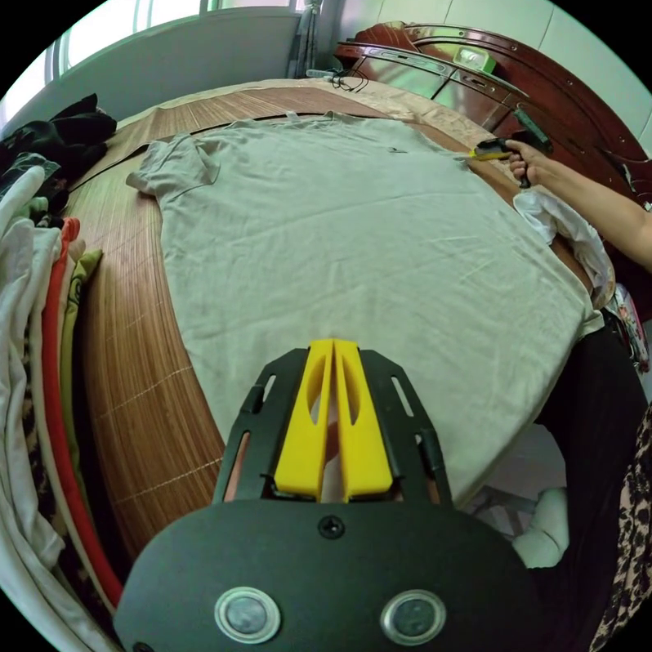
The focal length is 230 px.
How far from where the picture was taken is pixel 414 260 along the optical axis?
245 millimetres

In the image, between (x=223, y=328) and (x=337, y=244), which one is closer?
(x=223, y=328)

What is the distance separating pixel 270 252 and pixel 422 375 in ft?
0.603

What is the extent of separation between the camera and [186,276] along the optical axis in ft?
0.641

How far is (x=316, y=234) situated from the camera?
244 millimetres

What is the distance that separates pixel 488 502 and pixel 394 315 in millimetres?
785

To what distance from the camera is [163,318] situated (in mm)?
175

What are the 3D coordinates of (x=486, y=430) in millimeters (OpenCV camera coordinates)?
(146, 92, 164)

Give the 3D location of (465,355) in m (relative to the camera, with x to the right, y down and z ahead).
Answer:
(0.134, 0.026, 0.196)

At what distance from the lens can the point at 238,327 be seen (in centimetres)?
18.0

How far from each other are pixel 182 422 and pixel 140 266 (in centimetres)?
17.7

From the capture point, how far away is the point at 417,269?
0.786ft

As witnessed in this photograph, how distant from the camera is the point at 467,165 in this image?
46.0cm

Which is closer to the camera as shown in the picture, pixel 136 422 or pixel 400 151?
pixel 136 422

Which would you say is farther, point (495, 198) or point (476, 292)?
point (495, 198)

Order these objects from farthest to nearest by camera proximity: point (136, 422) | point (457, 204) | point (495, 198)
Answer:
1. point (495, 198)
2. point (457, 204)
3. point (136, 422)

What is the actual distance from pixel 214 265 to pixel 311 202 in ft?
0.487

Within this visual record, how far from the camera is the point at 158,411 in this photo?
0.463 feet

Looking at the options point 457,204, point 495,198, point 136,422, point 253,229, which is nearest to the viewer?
point 136,422

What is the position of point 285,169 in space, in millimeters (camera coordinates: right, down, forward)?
(-63, -243, 312)

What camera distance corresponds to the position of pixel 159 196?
241mm

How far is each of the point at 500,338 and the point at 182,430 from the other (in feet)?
1.032

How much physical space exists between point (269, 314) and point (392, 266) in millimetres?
137
